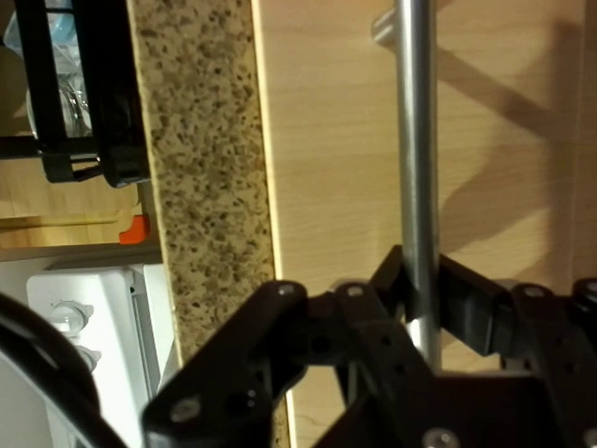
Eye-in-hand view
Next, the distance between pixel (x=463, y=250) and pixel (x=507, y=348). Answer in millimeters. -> ~87mm.
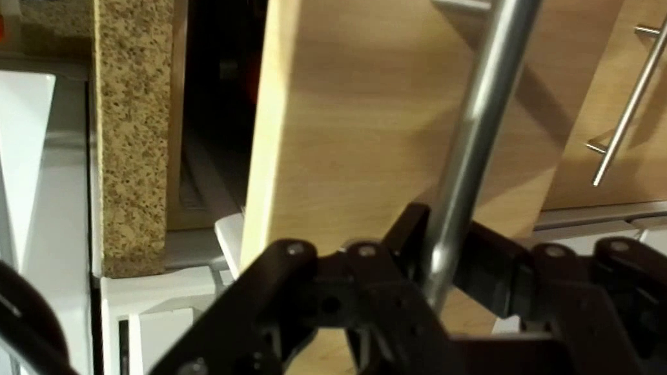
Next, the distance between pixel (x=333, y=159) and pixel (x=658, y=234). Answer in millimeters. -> ~668mm.
